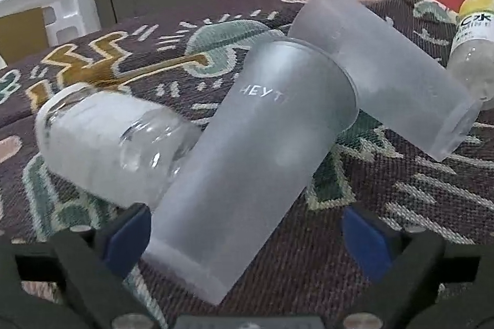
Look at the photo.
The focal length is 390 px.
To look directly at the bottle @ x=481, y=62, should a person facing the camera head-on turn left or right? Left
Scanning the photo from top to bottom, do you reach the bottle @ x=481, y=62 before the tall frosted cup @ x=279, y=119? Yes
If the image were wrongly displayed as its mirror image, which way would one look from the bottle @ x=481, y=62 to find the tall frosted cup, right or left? Right
